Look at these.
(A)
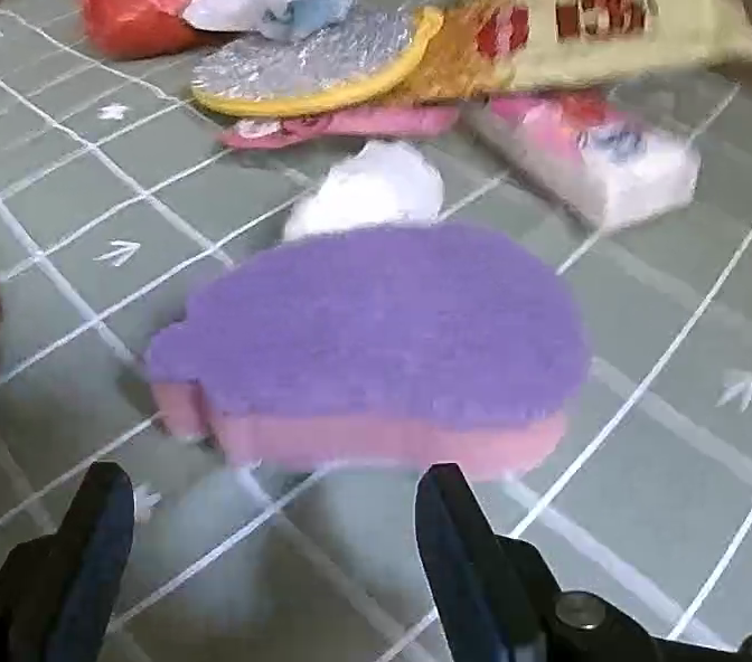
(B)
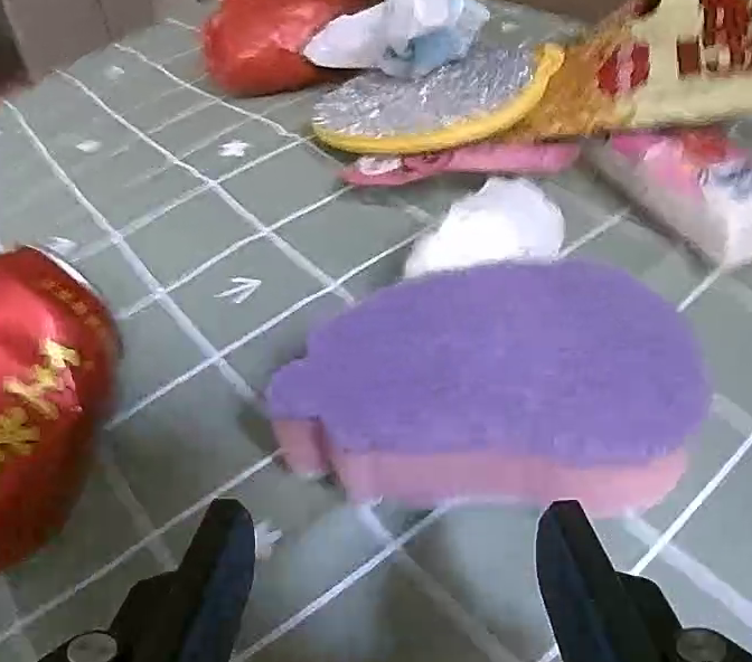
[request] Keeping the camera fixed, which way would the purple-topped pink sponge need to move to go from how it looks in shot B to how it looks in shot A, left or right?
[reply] left
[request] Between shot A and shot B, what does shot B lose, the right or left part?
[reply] right
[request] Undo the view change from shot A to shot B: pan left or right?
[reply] right
